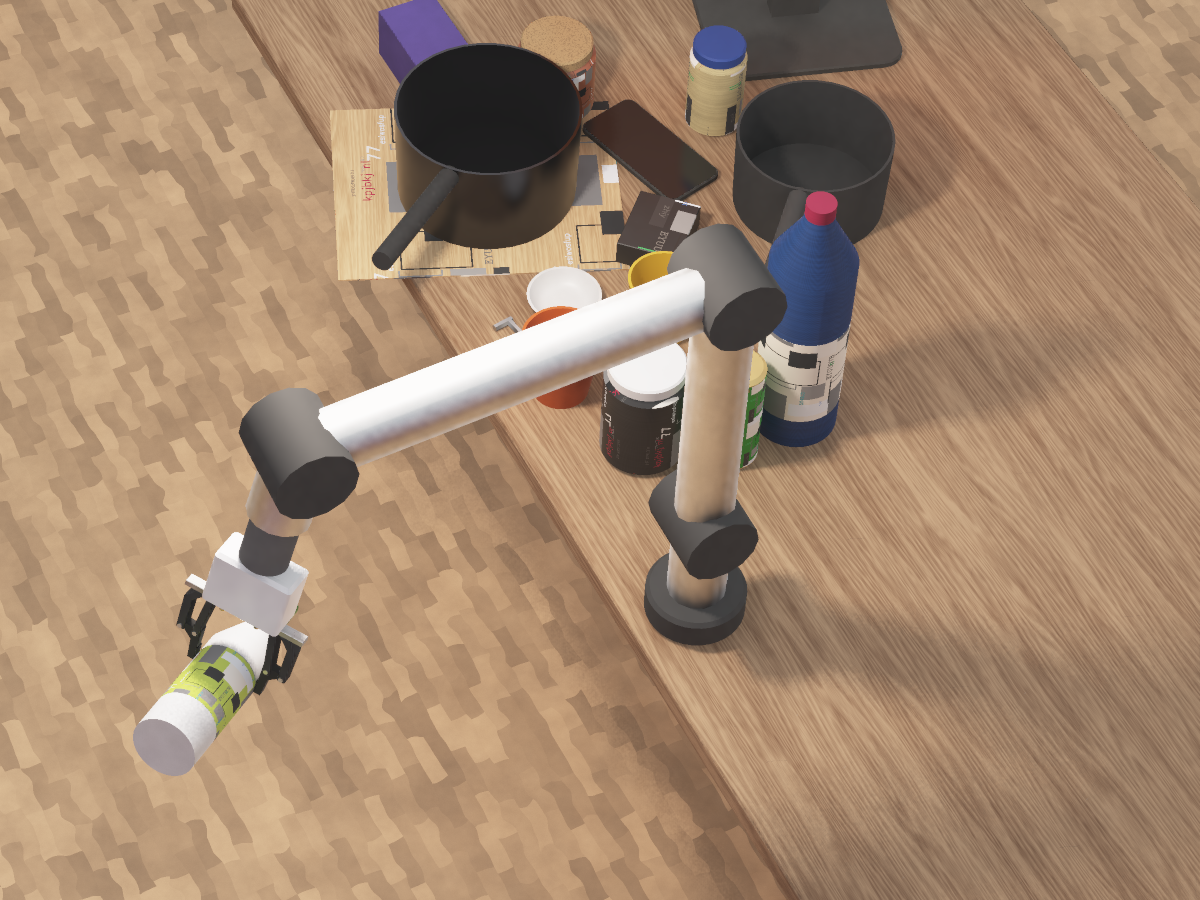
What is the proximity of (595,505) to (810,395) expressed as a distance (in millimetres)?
241

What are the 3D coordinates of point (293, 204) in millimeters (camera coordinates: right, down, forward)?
(-412, -330, 4275)

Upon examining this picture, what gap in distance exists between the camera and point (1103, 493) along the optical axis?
321.1cm

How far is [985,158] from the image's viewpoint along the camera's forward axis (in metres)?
3.511

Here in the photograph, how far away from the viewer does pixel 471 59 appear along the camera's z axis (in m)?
3.438

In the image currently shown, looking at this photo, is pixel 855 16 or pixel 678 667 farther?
pixel 855 16

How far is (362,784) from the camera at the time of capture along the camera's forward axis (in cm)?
368.5

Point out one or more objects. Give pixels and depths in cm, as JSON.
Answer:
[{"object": "jar", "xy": [716, 80], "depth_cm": 344.3}, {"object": "box", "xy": [656, 226], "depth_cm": 338.0}]

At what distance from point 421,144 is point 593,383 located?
0.385 meters

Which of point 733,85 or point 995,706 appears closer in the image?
point 995,706

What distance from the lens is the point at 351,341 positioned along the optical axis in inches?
162.30

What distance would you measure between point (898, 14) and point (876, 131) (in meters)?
0.270

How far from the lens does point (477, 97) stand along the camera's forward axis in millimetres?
3482

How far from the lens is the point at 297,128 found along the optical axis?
4368mm

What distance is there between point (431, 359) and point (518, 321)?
79.1 cm

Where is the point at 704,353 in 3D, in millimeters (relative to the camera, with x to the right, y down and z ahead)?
(91, -84, 2775)

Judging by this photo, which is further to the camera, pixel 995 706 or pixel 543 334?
pixel 995 706

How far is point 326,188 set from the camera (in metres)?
4.297
